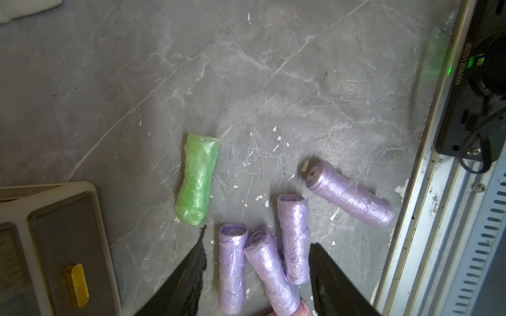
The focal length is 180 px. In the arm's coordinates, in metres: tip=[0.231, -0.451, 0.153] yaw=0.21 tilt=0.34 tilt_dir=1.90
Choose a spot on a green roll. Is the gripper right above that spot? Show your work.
Green roll: pixel (201, 146)
Spot straight below the gripper: (258, 179)
Offset right in the image ~ -0.062 m
Offset up in the image ~ 0.044 m
Image right, in the arm's axes = (cos(yaw), sin(yaw)) = (cos(0.21), sin(0.21)) = (0.978, 0.208)
Image up, in the arm's axes = (-sin(yaw), cos(yaw)) = (-0.208, 0.978)
Move = offset right * image right + offset up * image up = -0.062 * (0.978, 0.208) + 0.044 * (-0.208, 0.978) = (-0.070, 0.030) m
Goal = tip + move = (0.231, -0.451) + (-0.070, 0.030) = (0.161, -0.421) m
Distance to move = sqrt((-0.070)**2 + 0.030**2) = 0.076 m
Lined up (within 0.02 m)? 0.076 >= 0.02, so no
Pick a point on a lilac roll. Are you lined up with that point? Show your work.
Lilac roll: pixel (369, 207)
Spot straight below the gripper: (258, 179)
Offset right in the image ~ 0.128 m
Offset up in the image ~ -0.023 m
Image right, in the arm's axes = (cos(yaw), sin(yaw)) = (cos(0.21), sin(0.21)) = (0.978, 0.208)
Image up, in the arm's axes = (-sin(yaw), cos(yaw)) = (-0.208, 0.978)
Move = offset right * image right + offset up * image up = 0.128 * (0.978, 0.208) + (-0.023) * (-0.208, 0.978) = (0.130, 0.004) m
Goal = tip + move = (0.231, -0.451) + (0.130, 0.004) = (0.361, -0.447) m
Distance to move = sqrt(0.130**2 + 0.004**2) = 0.130 m
Lined up (within 0.02 m)? 0.130 >= 0.02, so no
